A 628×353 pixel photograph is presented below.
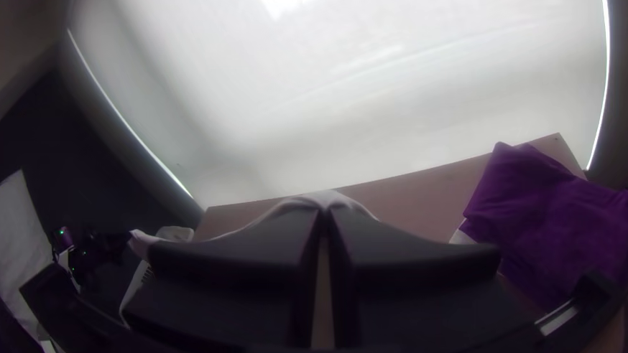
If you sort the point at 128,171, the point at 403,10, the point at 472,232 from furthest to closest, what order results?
the point at 128,171 → the point at 403,10 → the point at 472,232

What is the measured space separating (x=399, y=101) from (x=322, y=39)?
25.1 cm

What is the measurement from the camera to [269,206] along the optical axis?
0.765 m

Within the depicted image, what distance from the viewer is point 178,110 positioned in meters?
0.810

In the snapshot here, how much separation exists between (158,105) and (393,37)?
34.76 inches

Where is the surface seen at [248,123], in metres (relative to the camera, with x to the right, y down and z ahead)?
(-0.210, -0.168, 0.760)

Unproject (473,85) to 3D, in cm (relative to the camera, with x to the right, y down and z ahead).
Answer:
(39.1, -21.2, 48.3)

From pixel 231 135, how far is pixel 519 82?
2.952 feet

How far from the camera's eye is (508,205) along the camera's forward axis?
0.862ft

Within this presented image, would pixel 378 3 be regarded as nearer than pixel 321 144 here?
Yes

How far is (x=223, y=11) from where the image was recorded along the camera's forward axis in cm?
51.9

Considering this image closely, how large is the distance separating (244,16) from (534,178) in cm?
71.0

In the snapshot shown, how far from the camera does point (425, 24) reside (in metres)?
0.426

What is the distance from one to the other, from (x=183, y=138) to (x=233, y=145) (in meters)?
0.258

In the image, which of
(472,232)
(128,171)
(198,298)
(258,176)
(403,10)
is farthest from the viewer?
(128,171)

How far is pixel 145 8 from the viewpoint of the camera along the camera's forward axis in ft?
1.749

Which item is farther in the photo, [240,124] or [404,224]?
[240,124]

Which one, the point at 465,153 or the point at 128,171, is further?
the point at 128,171

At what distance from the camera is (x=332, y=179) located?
83.0 centimetres

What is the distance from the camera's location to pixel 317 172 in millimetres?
827

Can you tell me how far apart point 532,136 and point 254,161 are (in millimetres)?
932

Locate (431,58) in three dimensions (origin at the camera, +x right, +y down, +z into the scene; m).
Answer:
(0.273, -0.268, 0.477)

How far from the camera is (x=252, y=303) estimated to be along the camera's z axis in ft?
0.129
